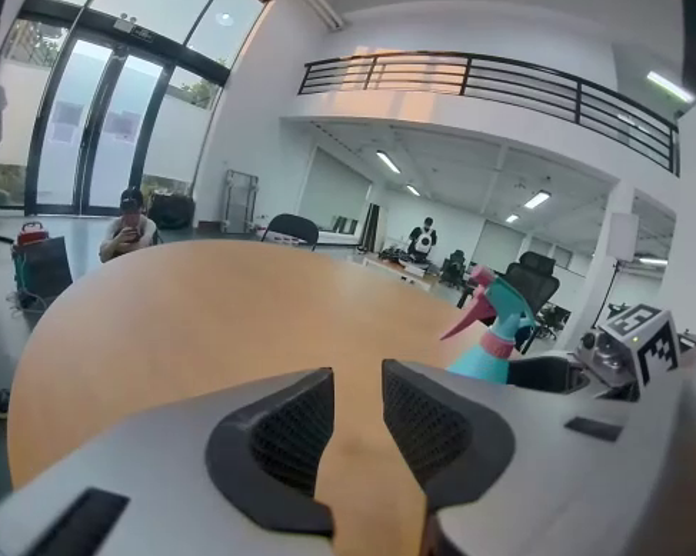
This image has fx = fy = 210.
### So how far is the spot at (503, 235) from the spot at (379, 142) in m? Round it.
approx 4.6 m

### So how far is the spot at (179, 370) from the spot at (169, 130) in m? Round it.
approx 3.9 m

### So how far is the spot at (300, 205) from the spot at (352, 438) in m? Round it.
approx 5.2 m

